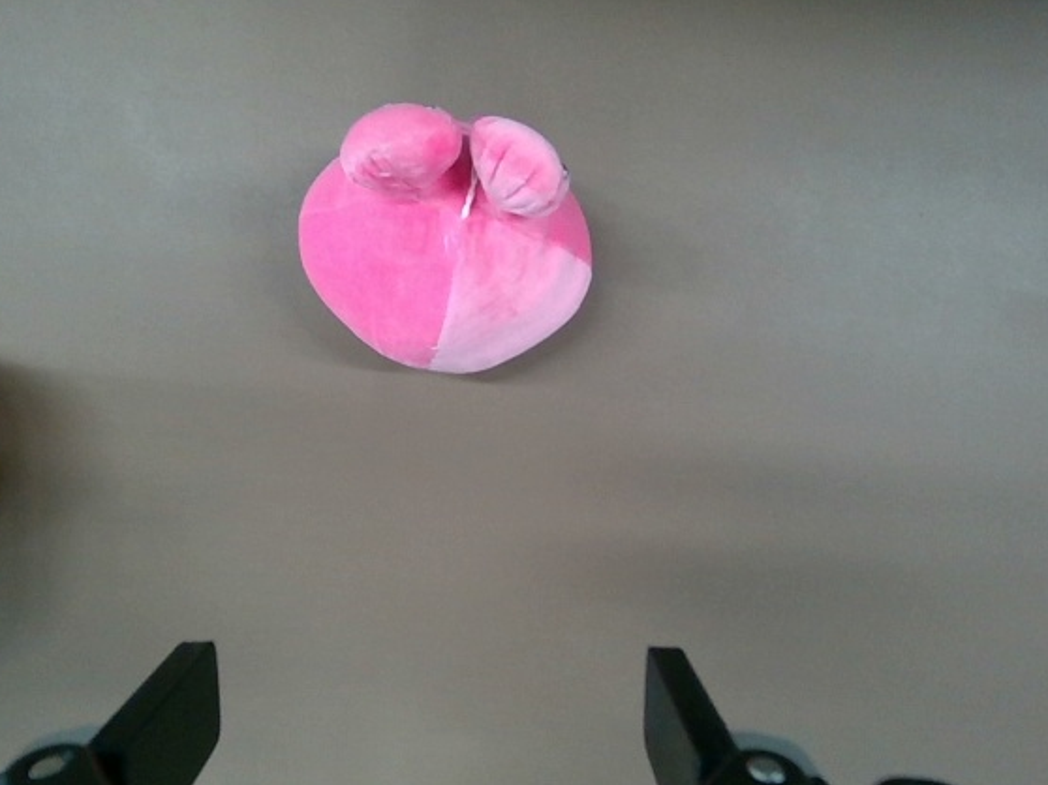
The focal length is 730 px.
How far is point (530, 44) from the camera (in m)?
0.511
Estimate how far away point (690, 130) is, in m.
0.521
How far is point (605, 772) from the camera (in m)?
0.606
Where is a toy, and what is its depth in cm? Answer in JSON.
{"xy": [447, 243], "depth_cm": 38.7}
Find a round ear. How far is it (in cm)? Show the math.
Pixel: (400, 145)
Edges: (347, 137), (455, 159)
Size in pixels = √((455 − 347)² + (159 − 137)²) = 110 px
Physical size ≈ 5.2 cm
Depth = focal length × physical size ÷ size in pixels = 730 × 5.2 ÷ 110 = 34.5 cm
